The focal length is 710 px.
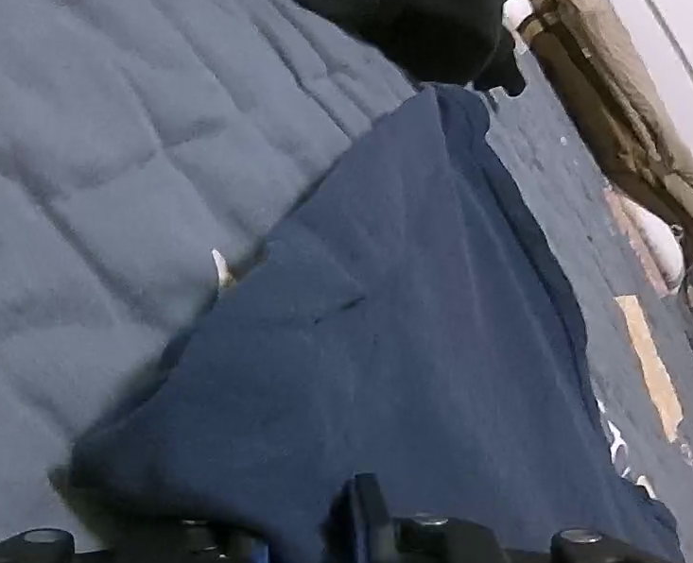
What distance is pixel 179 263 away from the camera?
18.1 cm

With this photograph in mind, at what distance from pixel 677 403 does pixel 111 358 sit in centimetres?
90.3

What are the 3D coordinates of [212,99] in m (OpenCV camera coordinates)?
(-0.045, -0.062, 0.233)

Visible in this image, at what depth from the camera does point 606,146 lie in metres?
1.30

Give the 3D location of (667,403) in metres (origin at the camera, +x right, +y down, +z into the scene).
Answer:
(0.404, 0.149, 0.815)

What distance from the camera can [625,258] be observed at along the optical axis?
1.03 metres

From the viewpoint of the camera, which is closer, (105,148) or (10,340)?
(10,340)

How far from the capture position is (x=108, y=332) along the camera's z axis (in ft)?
0.49

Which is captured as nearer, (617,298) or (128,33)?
(128,33)

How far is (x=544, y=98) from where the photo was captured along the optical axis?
1.08m

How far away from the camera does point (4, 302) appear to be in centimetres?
13.0

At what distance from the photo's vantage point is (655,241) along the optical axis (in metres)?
1.36

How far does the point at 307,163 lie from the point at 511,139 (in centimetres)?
47.0

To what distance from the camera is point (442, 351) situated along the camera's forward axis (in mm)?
235

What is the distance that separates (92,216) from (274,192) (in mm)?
84

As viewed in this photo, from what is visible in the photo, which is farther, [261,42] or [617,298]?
[617,298]

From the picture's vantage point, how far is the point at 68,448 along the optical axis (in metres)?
0.13

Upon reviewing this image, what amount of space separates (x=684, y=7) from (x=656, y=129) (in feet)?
1.37

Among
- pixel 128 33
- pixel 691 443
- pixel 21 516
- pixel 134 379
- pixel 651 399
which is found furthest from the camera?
pixel 691 443

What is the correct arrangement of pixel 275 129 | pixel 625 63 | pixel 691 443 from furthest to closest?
pixel 625 63 → pixel 691 443 → pixel 275 129

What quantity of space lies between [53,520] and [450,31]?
1.230ft

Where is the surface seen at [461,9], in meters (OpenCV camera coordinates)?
(0.070, -0.164, 0.401)

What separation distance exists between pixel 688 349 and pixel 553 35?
0.66 meters
